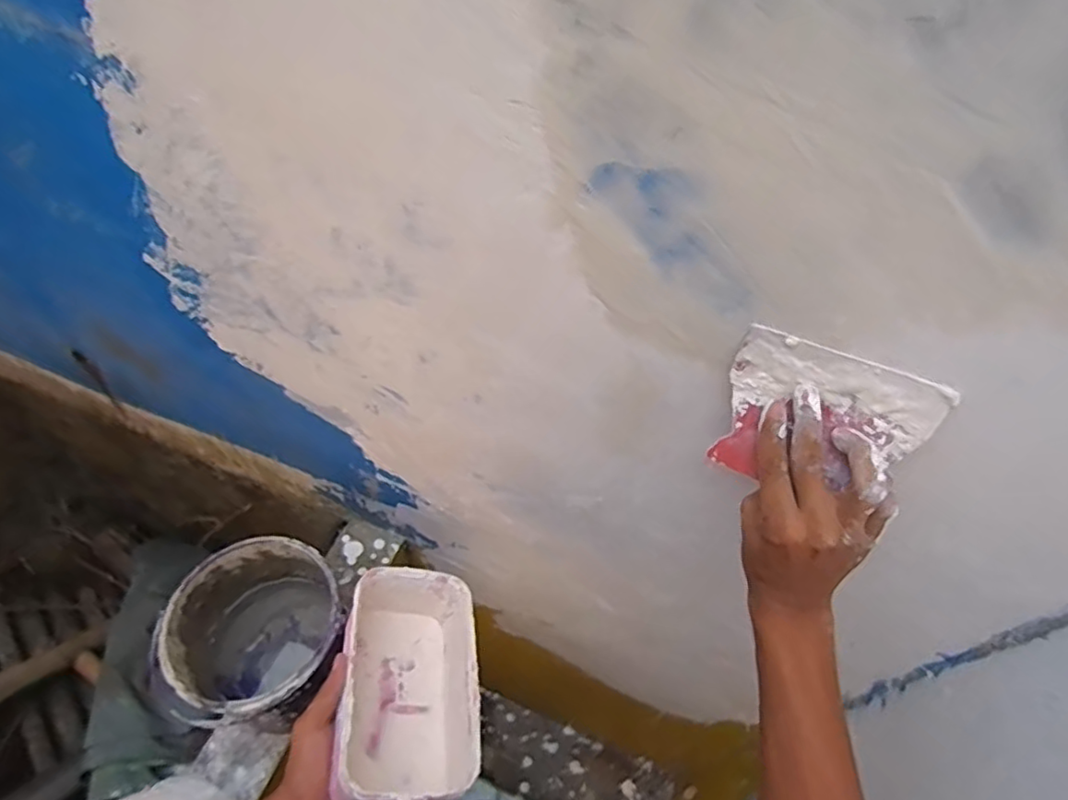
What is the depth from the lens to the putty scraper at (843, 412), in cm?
39.9
